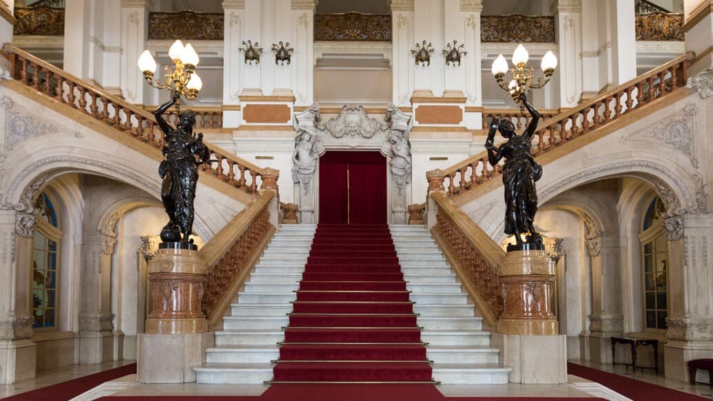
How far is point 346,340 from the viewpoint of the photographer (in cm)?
721

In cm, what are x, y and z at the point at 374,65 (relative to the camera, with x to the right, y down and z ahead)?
(46, -344, 1672)

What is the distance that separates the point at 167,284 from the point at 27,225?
4946 millimetres

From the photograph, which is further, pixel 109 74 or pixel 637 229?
pixel 109 74

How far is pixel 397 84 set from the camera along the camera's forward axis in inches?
597

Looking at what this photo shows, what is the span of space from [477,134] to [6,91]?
935cm

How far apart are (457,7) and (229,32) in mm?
5306

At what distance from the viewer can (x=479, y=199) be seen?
10805 mm

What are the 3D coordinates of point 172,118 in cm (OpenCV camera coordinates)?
(-417, -185, 1489)

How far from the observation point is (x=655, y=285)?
11758 mm

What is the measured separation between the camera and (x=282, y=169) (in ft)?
47.4

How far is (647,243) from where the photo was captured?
39.5 feet

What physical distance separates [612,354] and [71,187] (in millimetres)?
10525

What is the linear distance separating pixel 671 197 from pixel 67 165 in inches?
373

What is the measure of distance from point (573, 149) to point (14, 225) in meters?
8.85

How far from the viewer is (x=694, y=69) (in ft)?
33.6

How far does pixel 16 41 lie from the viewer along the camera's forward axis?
15.4 m

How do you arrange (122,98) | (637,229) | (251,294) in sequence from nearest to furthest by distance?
(251,294)
(637,229)
(122,98)

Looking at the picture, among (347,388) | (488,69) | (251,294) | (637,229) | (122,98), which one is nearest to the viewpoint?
(347,388)

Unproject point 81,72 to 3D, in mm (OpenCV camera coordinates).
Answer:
(-5929, -2771, 14172)

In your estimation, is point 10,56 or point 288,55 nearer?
point 10,56

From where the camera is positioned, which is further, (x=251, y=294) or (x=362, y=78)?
(x=362, y=78)

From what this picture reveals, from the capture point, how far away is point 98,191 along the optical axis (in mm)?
12594
